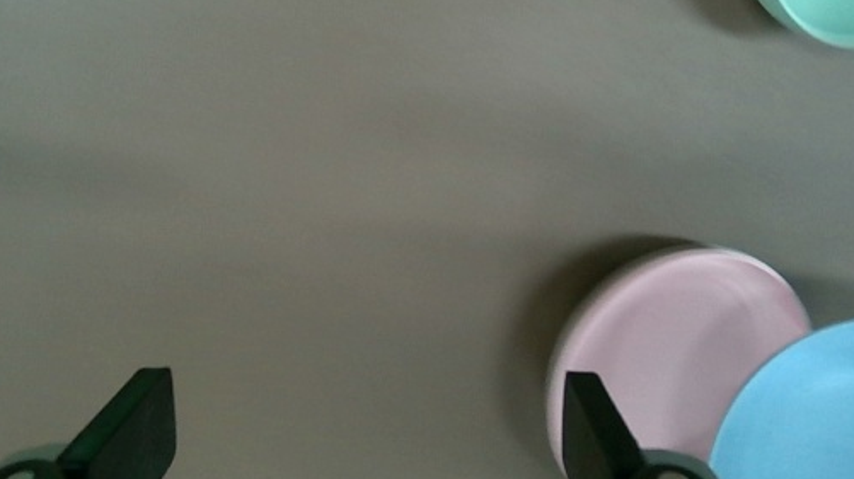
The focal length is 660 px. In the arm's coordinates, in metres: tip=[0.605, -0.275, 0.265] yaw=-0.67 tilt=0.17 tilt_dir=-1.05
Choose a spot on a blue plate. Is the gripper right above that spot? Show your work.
Blue plate: pixel (844, 413)
Where the gripper would land: (330, 200)
Gap right in the image ≈ 0.325 m
Gap up in the image ≈ -0.147 m
Image right, in the arm's axes = (cos(yaw), sin(yaw)) = (cos(-0.67), sin(-0.67)) = (0.784, -0.621)
Image up, in the arm's axes = (-sin(yaw), cos(yaw)) = (0.621, 0.784)
Move = gap right × image right + gap up × image up = 0.325 × (0.784, -0.621) + (-0.147) × (0.621, 0.784) = (0.164, -0.317) m
Goal = tip + move = (0.605, -0.275) + (0.164, -0.317) = (0.769, -0.592) m
Length of the move = √(0.164² + (-0.317)²) = 0.357 m
Lined up (within 0.02 m)? 0.357 ≥ 0.02, so no
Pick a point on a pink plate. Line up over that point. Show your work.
Pink plate: pixel (674, 333)
Where the gripper would land: (330, 200)
Gap right in the image ≈ 0.224 m
Gap up in the image ≈ -0.098 m
Image right, in the arm's axes = (cos(yaw), sin(yaw)) = (cos(-0.67), sin(-0.67)) = (0.784, -0.621)
Image up, in the arm's axes = (-sin(yaw), cos(yaw)) = (0.621, 0.784)
Move = gap right × image right + gap up × image up = 0.224 × (0.784, -0.621) + (-0.098) × (0.621, 0.784) = (0.115, -0.216) m
Goal = tip + move = (0.605, -0.275) + (0.115, -0.216) = (0.720, -0.491) m
Length of the move = √(0.115² + (-0.216)²) = 0.245 m
Lined up before moving (within 0.02 m)? 0.245 ≥ 0.02, so no
